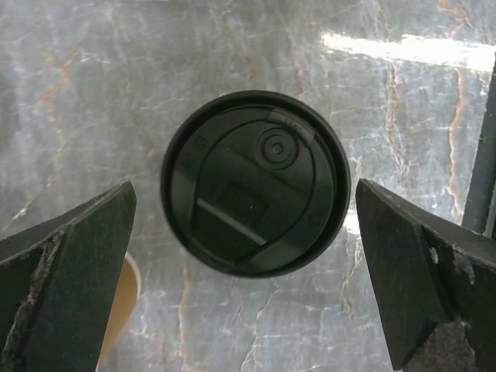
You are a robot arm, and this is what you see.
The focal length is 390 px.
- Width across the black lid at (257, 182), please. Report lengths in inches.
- approximately 3.3 in
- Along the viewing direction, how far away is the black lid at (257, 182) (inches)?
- approximately 6.7 in
